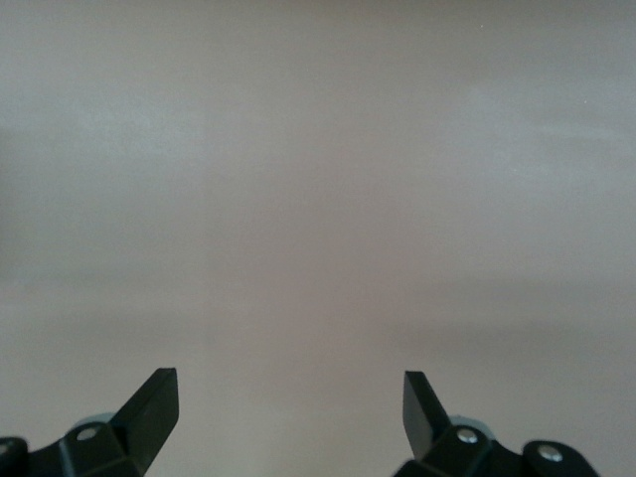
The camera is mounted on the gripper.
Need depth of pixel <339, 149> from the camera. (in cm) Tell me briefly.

Pixel <339, 149> lies at roughly 52.6 cm from the camera.

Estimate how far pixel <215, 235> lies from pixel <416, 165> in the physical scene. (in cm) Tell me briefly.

The real-world distance between pixel <416, 165> and pixel <215, 235> is approximately 29.7 cm.

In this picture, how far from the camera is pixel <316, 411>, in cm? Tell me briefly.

Seen from the camera, pixel <316, 411> lies at a depth of 57.5 cm.

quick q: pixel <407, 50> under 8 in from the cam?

no

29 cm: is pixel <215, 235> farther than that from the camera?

yes

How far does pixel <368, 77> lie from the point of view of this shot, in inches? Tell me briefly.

The distance between the lens and pixel <368, 77> is 20.2 in.

